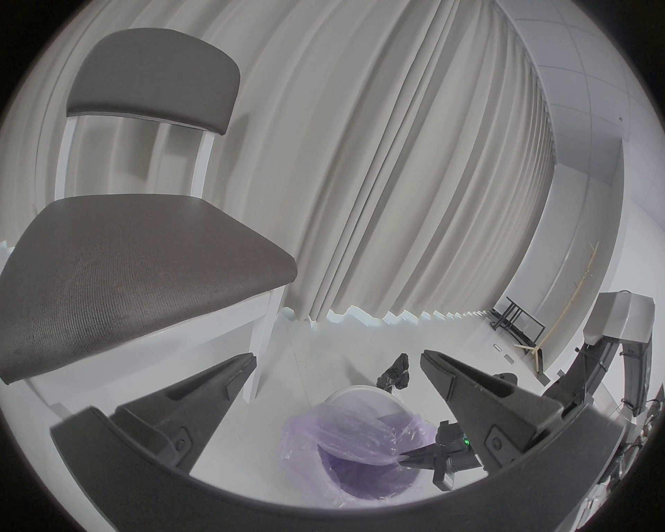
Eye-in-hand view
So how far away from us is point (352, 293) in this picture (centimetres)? 86.2
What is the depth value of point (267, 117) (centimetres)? 38.0
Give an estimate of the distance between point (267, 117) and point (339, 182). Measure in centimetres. 30.6
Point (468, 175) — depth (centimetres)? 75.7
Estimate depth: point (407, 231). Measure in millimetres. 824
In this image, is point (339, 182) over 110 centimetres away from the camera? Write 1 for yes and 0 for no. 0
